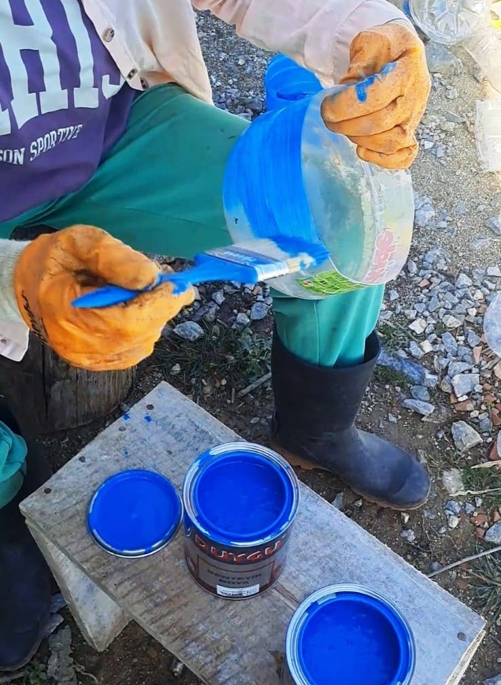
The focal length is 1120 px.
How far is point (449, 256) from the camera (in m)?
1.720
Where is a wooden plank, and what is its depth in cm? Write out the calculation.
Position in the image: (83, 597)
Edge pixels: (28, 521), (114, 639)
Apparent size = sqrt((114 - 28)**2 + (639 - 521)**2) = 146 px
Actual size ~ 15.7 cm
Distance from the camera = focal length * actual size / apparent size = 1120 * 15.7 / 146 = 120.4 cm
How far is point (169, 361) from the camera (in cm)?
152.7
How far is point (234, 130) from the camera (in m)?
1.138
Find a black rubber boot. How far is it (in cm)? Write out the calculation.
Position in the image: (336, 432)
Edge pixels: (271, 352), (414, 508)
Apparent size = sqrt((414 - 271)**2 + (508 - 352)**2) = 212 px
Actual size ~ 25.1 cm
Distance from the camera = focal length * actual size / apparent size = 1120 * 25.1 / 212 = 132.6 cm
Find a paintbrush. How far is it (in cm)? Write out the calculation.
Position in the image: (224, 267)
Edge pixels: (74, 302), (323, 246)
Apparent size = sqrt((323 - 74)**2 + (302 - 246)**2) = 255 px
Actual size ~ 20.2 cm
Distance from the camera = focal length * actual size / apparent size = 1120 * 20.2 / 255 = 88.7 cm
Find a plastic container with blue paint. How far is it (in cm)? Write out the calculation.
Position in the image: (317, 196)
Edge pixels: (258, 118), (385, 282)
Apparent size = sqrt((385 - 258)**2 + (282 - 118)**2) = 207 px
Actual size ~ 19.7 cm
Distance from the camera = focal length * actual size / apparent size = 1120 * 19.7 / 207 = 106.6 cm
